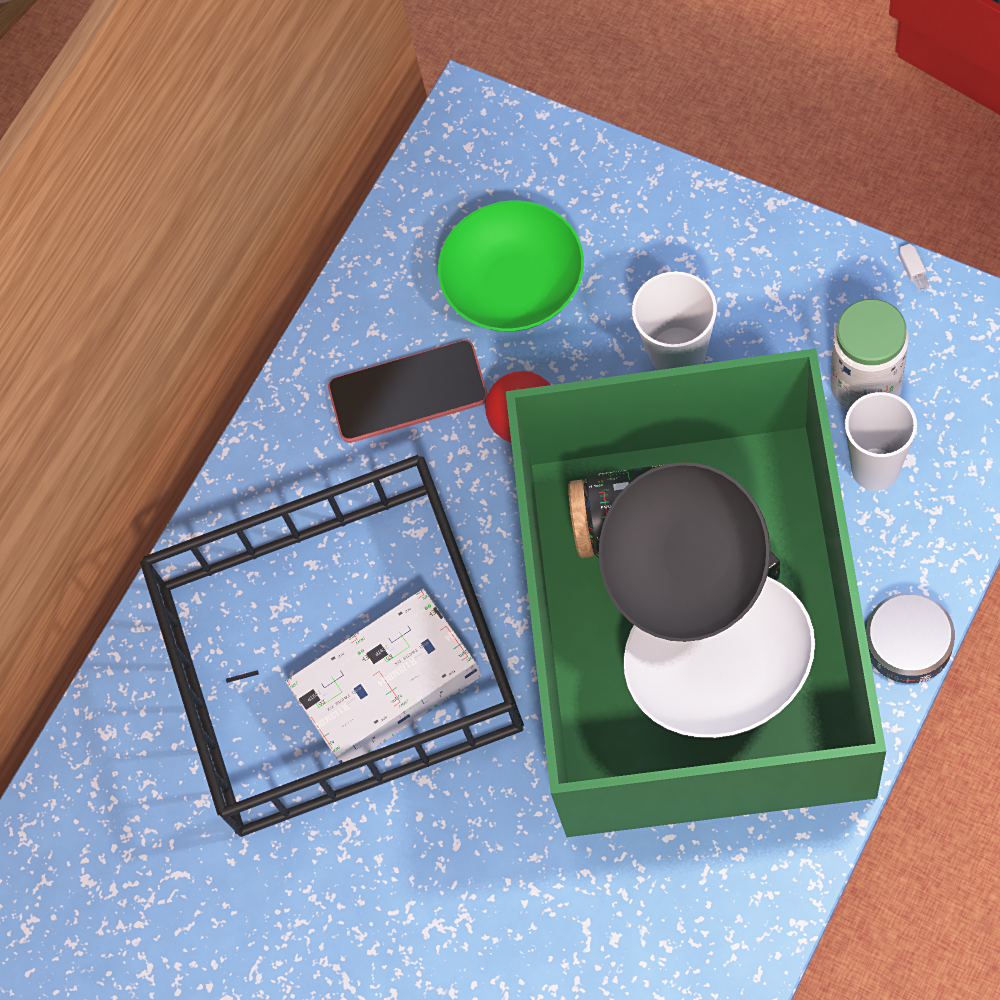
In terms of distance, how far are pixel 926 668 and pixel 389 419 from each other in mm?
611

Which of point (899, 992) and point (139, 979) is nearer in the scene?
point (139, 979)

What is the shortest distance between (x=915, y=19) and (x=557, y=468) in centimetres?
128.7

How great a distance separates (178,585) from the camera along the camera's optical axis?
2.233 meters

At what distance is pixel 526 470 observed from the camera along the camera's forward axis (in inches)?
83.64

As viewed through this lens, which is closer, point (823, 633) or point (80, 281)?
point (80, 281)

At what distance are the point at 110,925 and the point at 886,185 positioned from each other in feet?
5.846

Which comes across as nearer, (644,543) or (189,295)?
(644,543)

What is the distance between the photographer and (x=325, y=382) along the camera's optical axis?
2.311 meters

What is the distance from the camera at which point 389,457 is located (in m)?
2.270

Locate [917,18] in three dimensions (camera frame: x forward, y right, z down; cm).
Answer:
(318.4, 61.2, -70.6)

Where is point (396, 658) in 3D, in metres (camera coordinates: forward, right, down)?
(2.136, -0.102, 0.156)

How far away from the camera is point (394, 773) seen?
2.129 m

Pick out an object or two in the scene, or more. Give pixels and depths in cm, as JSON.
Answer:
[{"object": "cup", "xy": [675, 319], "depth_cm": 227.2}, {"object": "phone", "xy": [407, 391], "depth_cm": 228.7}]

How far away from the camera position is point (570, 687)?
215.1 cm

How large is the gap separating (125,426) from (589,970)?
0.719m

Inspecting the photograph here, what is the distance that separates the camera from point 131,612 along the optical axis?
2237 millimetres

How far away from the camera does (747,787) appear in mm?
1991
